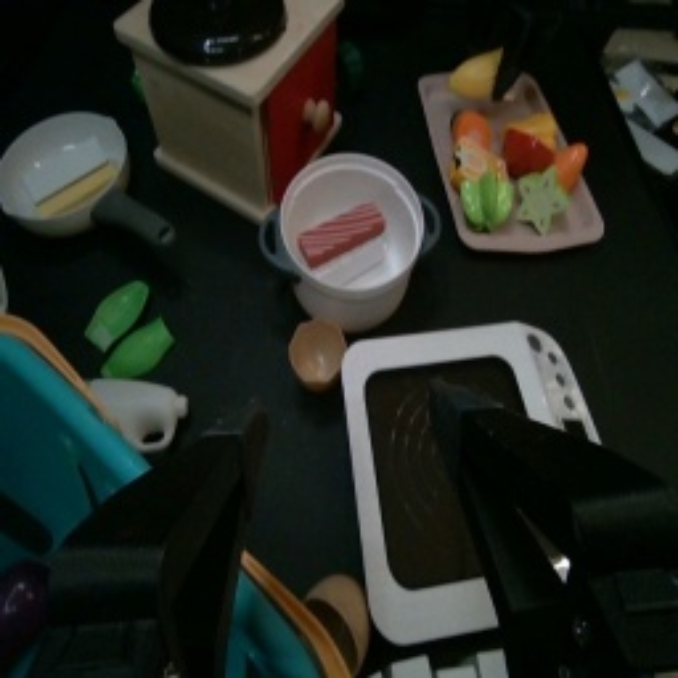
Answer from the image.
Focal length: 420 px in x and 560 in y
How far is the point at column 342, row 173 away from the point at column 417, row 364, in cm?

about 14.4 centimeters

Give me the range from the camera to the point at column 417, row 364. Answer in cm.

about 30.5 centimeters

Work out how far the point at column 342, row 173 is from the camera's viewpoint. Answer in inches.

about 14.2 inches

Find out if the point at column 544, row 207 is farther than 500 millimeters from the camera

no

